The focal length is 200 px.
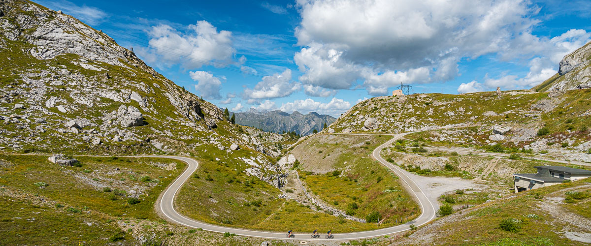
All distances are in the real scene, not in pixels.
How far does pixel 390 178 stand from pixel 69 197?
74322mm

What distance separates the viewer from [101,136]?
67500 mm

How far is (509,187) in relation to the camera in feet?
161

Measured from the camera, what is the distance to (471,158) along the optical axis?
6881cm

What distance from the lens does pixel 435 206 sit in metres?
42.9

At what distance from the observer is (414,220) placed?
38.0m

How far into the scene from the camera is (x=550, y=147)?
2803 inches

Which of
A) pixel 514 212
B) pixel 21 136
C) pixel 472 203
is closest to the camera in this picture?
pixel 514 212

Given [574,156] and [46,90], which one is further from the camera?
[46,90]

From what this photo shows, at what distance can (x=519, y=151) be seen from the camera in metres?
77.6

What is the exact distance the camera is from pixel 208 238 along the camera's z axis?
30484 mm

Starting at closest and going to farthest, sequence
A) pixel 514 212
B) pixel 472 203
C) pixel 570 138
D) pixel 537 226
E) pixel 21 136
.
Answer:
pixel 537 226, pixel 514 212, pixel 472 203, pixel 21 136, pixel 570 138

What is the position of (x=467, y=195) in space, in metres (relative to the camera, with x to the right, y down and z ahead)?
(38.71, 16.39, 45.97)

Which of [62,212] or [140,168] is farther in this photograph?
[140,168]

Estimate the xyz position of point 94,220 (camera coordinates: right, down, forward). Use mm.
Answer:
(-28604, 13863, 29047)

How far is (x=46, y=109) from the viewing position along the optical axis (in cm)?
6569

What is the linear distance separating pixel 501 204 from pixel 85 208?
6441 cm

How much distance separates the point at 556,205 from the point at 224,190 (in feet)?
208

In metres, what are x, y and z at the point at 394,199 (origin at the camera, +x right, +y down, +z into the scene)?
(23.46, 18.11, 48.19)

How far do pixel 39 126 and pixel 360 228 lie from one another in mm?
89991

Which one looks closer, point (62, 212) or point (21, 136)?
point (62, 212)

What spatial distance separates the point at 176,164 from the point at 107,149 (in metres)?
21.4

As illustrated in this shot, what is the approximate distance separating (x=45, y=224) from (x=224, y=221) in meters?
25.8
